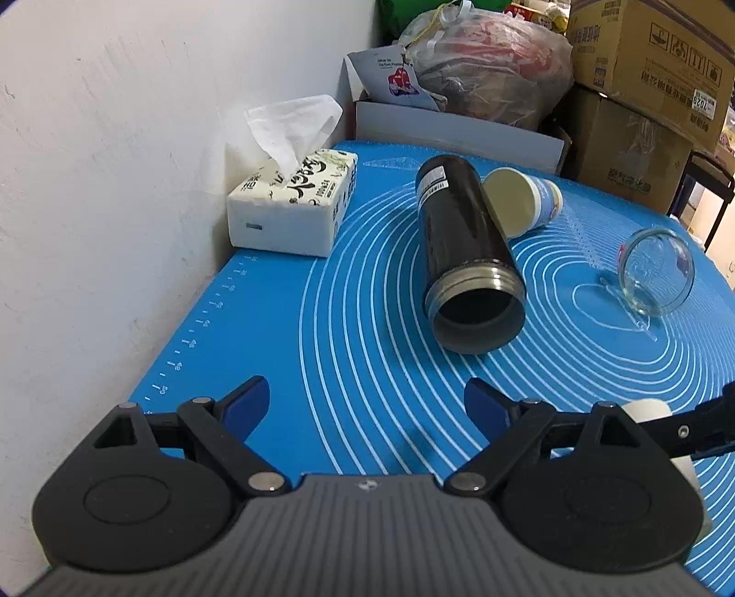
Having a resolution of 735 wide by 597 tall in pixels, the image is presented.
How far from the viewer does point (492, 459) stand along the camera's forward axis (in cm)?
6.7

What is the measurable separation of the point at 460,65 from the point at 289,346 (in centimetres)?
56.6

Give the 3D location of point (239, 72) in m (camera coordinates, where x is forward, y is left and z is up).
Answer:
(0.236, 0.115, 0.198)

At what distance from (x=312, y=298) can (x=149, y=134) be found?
165 mm

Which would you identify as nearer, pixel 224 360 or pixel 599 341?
pixel 224 360

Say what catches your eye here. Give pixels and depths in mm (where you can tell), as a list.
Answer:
- tissue box (294, 207): 254 mm
- cup (646, 411)

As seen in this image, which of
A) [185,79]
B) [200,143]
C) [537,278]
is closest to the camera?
[185,79]

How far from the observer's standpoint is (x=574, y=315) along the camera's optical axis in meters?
0.25

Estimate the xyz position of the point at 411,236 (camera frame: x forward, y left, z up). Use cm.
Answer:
(31.8, -3.8, 5.9)

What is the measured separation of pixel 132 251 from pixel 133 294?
0.03 meters

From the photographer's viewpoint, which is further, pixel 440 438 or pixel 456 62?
pixel 456 62

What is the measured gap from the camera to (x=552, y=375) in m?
0.20

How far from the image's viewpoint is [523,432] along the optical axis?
7.7 cm

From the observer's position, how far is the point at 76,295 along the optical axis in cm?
13.9

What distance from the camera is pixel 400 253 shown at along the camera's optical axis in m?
0.30

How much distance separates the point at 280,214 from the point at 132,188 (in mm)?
119

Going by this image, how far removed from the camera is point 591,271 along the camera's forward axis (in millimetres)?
300

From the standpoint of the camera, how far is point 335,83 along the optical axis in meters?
0.46
